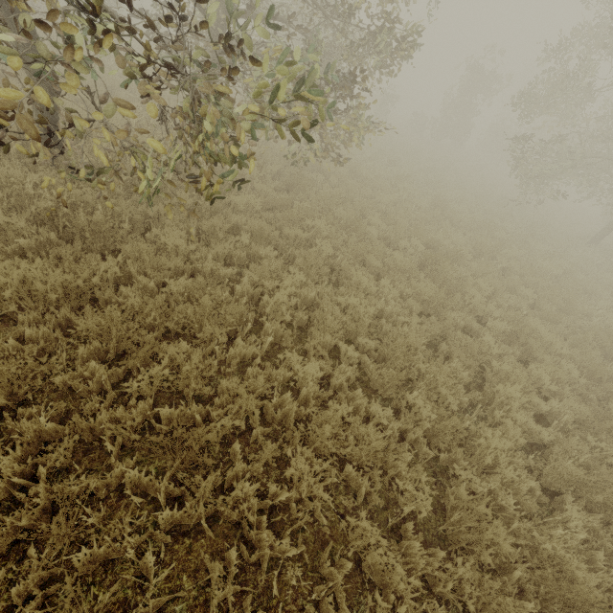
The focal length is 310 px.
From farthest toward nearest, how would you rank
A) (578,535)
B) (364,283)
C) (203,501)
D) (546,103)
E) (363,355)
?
1. (546,103)
2. (364,283)
3. (363,355)
4. (578,535)
5. (203,501)

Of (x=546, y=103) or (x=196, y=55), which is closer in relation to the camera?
(x=196, y=55)

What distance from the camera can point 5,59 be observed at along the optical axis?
2.55 m

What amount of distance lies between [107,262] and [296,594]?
15.8ft

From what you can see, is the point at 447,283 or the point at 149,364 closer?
the point at 149,364

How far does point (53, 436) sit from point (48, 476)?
1.27 feet

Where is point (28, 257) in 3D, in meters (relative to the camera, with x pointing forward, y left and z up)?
(4.77, 4.33, 0.77)

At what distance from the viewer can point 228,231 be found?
23.2 ft

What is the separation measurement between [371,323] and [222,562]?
161 inches

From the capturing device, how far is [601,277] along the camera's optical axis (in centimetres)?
1139

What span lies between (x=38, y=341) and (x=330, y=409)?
11.9ft

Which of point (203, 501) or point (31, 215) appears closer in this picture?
point (203, 501)

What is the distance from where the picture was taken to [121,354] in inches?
158

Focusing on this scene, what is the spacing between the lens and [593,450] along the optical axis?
4812 millimetres

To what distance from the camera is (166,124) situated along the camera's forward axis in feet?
14.6

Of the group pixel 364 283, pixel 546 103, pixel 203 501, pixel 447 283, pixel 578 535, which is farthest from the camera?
pixel 546 103

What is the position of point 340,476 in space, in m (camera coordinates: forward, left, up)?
(3.66, -0.41, -2.03)

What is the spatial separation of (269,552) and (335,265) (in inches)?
212

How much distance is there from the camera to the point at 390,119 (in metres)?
32.2

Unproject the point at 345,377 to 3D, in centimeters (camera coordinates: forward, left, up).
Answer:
(438, -55, -102)

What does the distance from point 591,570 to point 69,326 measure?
7.08 metres

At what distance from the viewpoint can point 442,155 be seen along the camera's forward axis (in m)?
24.9

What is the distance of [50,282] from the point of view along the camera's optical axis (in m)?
3.84
